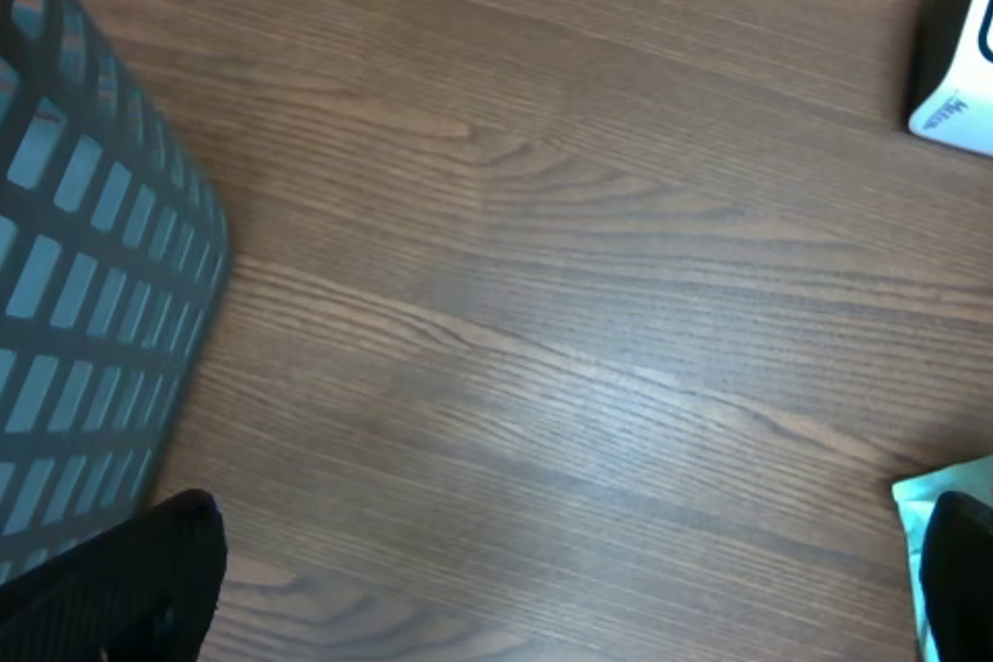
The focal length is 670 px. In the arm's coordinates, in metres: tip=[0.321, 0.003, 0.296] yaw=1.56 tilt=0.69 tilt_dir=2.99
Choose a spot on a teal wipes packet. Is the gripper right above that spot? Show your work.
Teal wipes packet: at (979, 477)
Where the gripper would land: (501, 469)
Offset right in the image: about 0.292 m
Offset up in the image: about -0.003 m
Image right, in the arm's axes = (cos(yaw), sin(yaw)) = (cos(1.56), sin(1.56)) = (0.011, 1.000)
Image up, in the arm's axes = (-sin(yaw), cos(yaw)) = (-1.000, 0.011)
Move = offset right * image right + offset up * image up = 0.292 * (0.011, 1.000) + (-0.003) * (-1.000, 0.011) = (0.006, 0.292) m
Target = tip + move = (0.321, 0.003) + (0.006, 0.292) = (0.327, 0.295) m
Length of the move = sqrt(0.006^2 + 0.292^2) = 0.292 m
Lined up (within 0.02 m)? 0.292 >= 0.02, so no
